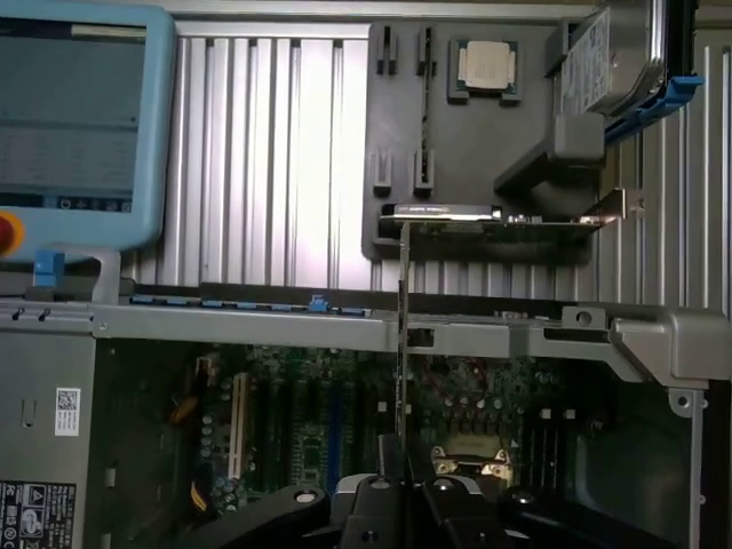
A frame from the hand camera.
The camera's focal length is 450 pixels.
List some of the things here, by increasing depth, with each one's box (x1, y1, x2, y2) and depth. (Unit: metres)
1. silver hard drive: [562, 0, 668, 121]; 0.300 m
2. green motherboard: [191, 347, 576, 515]; 0.386 m

